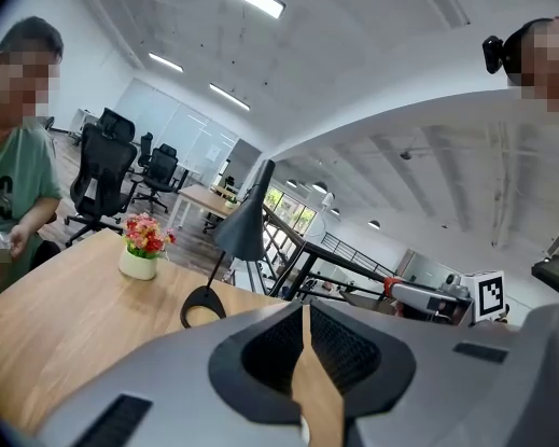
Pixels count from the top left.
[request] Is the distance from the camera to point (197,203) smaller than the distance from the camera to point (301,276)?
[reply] nope
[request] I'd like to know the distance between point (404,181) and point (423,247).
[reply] Just about 270 centimeters.
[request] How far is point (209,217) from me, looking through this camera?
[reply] Point (209,217) sits about 368 centimeters away.
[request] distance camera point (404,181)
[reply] 350 centimeters, roughly.
